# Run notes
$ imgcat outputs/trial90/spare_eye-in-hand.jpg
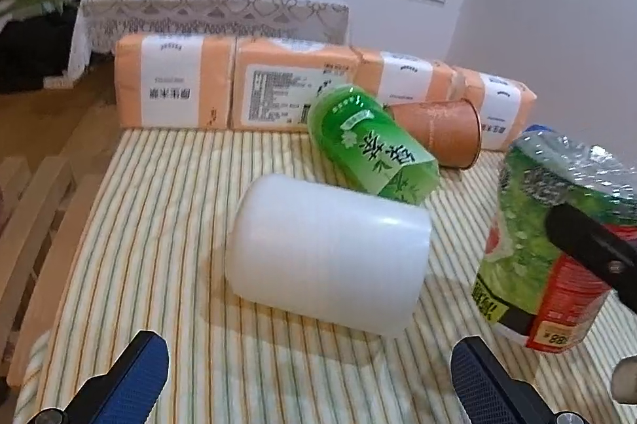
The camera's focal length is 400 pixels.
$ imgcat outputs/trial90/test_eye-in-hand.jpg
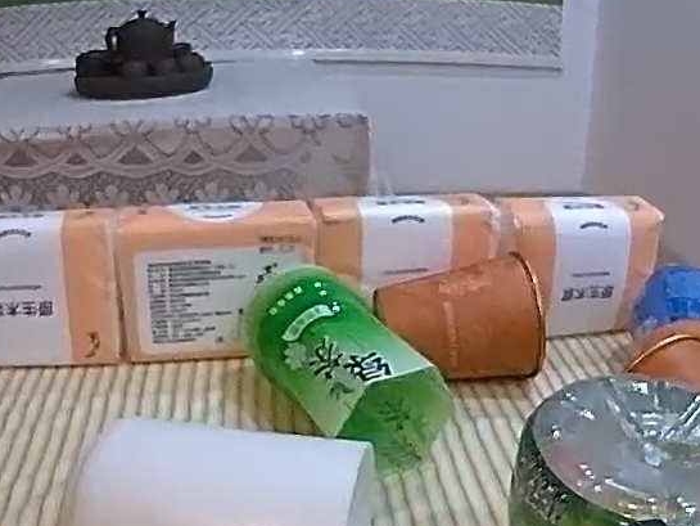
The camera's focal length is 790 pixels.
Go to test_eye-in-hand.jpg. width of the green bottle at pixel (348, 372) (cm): 5.6
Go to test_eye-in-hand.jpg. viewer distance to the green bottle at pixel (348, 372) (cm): 34.8
